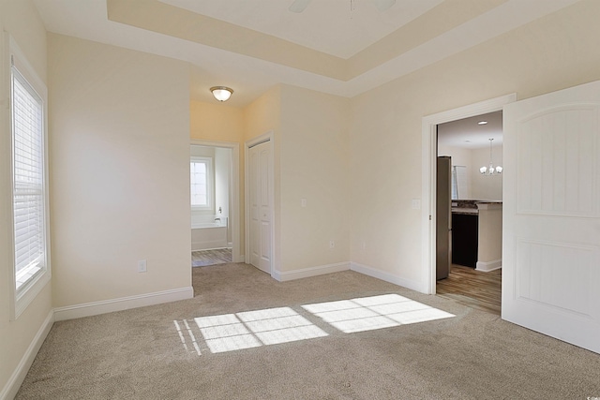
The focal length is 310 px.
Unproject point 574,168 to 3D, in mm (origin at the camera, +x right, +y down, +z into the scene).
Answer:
(2152, -250, 2441)

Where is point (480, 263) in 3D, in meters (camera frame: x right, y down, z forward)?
(2.82, 1.00, 4.86)

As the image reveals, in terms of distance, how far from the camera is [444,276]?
14.6 ft

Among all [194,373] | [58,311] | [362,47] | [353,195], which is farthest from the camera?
[353,195]

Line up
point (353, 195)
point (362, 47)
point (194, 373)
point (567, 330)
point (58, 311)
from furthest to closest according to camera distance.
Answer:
point (353, 195) > point (362, 47) > point (58, 311) > point (567, 330) > point (194, 373)

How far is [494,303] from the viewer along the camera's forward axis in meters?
3.38

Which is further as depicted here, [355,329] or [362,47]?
[362,47]

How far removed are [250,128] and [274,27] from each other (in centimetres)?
199

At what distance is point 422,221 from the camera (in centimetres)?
379

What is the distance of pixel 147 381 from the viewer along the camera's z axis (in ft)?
6.61

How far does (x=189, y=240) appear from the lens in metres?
3.62

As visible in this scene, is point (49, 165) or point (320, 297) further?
point (320, 297)

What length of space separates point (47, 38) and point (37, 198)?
1.54 metres

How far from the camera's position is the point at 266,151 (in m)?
4.75

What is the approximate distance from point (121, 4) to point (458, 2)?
3.05 m

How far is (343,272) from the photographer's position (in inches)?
190

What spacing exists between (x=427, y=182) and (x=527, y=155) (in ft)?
3.63

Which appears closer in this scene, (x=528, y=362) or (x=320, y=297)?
(x=528, y=362)

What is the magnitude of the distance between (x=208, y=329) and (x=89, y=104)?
247cm

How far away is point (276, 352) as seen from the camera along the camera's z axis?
93.4 inches

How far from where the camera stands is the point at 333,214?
4840 millimetres

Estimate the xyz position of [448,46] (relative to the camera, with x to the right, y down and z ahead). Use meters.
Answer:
(1.54, -1.59, 3.22)

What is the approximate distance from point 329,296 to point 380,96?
2785 millimetres
